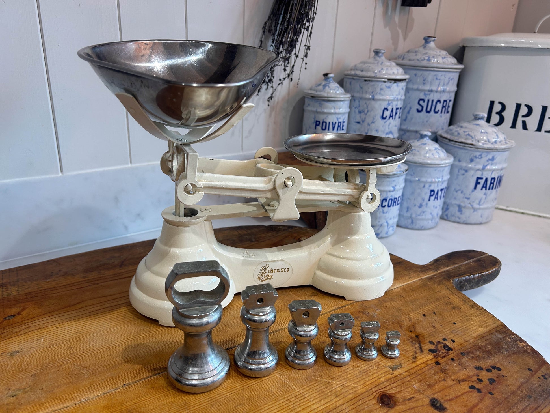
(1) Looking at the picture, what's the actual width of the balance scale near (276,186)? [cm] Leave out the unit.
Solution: 29.1
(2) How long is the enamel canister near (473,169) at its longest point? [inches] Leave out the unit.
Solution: 7.8
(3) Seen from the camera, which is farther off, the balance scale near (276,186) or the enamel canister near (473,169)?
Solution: enamel canister
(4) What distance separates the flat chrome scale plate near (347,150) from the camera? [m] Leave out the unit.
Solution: 0.811
